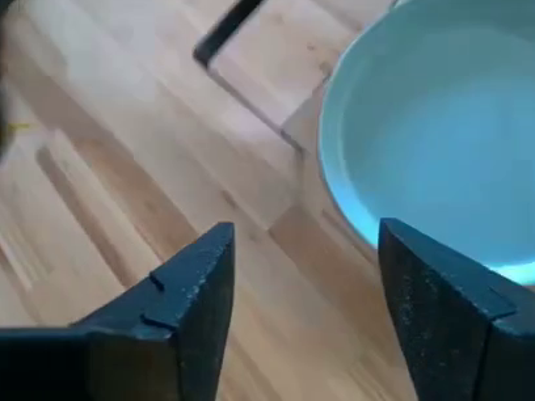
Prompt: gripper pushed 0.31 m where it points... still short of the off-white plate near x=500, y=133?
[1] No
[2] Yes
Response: 1

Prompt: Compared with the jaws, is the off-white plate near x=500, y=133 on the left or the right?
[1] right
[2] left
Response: 1

